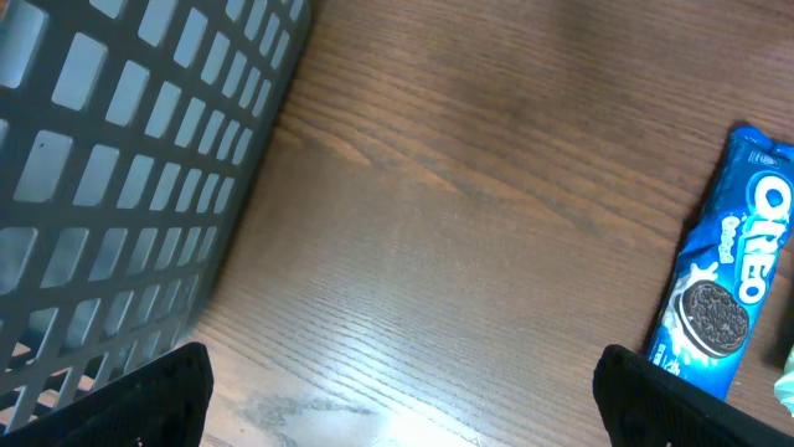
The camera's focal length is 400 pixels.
[request] does the tool need to go right to center on the blue cookie pack located at (726,261)
[reply] Yes.
[request] How far does the hand need to go straight ahead to be even with the blue cookie pack located at (726,261)? Reply in plain English.
[reply] Approx. 15.2 centimetres.
